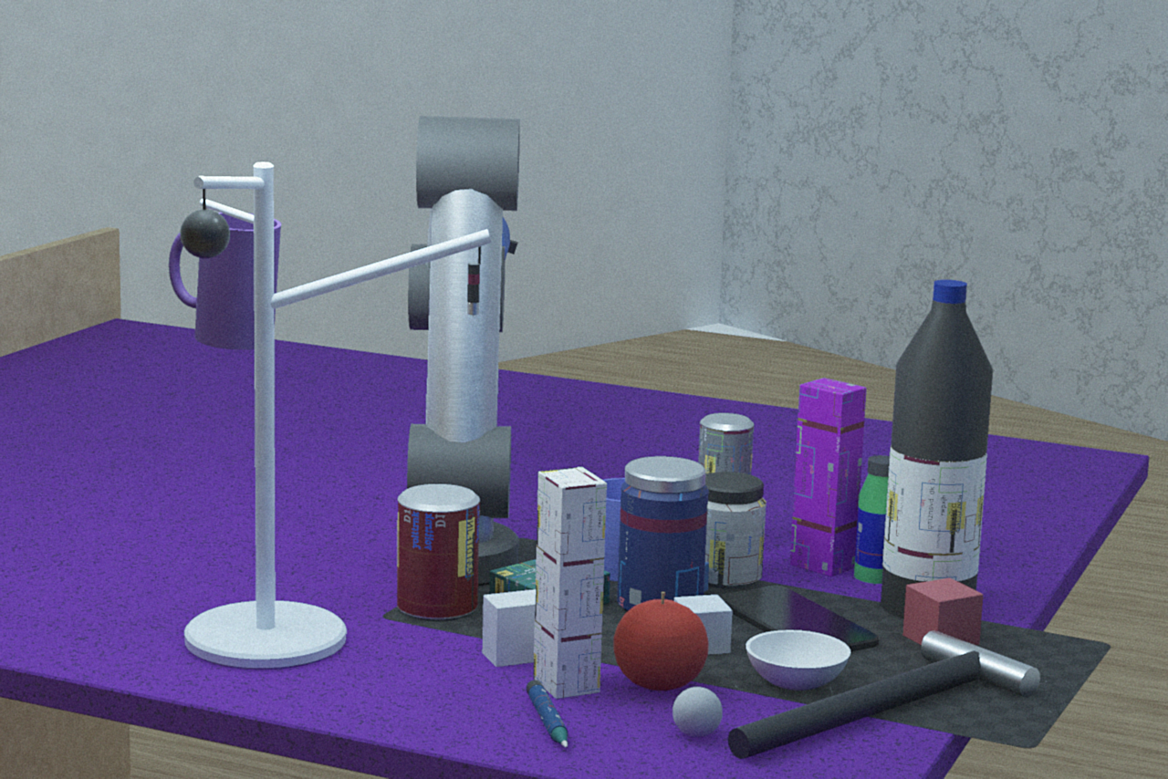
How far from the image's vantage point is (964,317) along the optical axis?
2.082 metres

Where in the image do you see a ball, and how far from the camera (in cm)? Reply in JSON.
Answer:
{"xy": [204, 233], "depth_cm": 183.2}

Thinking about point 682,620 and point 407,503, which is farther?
point 407,503

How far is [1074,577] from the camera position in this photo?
231.5cm

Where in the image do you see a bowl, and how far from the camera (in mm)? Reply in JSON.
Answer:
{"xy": [797, 658], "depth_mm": 1996}

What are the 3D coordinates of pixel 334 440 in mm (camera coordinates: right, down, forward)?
(-288, 58, 2659)

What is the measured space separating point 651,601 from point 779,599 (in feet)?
0.793

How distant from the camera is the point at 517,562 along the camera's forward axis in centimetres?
222.5

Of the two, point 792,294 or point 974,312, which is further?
point 792,294

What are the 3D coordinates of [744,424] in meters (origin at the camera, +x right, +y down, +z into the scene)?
(0.158, 0.035, 2.269)

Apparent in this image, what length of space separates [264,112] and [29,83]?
654 mm

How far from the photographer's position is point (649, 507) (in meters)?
2.077

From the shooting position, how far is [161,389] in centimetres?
286.0

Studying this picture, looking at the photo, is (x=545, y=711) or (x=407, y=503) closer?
(x=545, y=711)

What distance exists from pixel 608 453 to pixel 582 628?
739 mm

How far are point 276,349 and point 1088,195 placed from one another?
334.7 centimetres

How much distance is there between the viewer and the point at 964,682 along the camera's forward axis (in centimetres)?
196.5

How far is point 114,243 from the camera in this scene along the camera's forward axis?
320.4 centimetres

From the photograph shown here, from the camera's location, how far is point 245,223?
2032 mm
